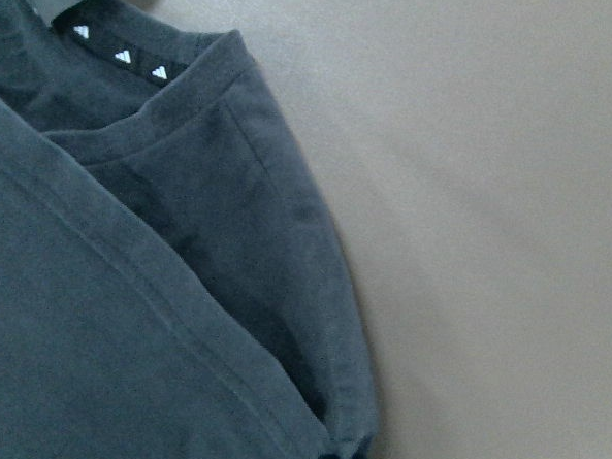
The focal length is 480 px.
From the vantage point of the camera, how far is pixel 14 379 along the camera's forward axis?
0.186 metres

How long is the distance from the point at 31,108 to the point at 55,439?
0.133 m

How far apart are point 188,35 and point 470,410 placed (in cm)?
17.5

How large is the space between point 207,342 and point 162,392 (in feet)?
0.086

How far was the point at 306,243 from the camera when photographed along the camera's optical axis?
0.172 metres

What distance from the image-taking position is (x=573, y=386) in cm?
16.2

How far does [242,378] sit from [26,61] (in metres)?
0.158

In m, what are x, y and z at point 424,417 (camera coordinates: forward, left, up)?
(0.168, -0.042, -0.066)

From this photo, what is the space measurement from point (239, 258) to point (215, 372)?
0.042 metres

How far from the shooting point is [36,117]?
19.6cm

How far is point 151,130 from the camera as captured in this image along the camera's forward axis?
184 millimetres

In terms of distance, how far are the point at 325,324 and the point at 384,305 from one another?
2.3cm

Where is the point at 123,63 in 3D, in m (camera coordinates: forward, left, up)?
(0.194, 0.075, 0.068)

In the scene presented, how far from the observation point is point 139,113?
185 mm

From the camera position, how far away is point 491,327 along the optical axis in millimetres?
167

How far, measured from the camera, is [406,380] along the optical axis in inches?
6.68

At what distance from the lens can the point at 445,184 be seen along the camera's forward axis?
17.3 cm

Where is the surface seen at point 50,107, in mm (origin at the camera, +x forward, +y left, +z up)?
(196, 106, 50)
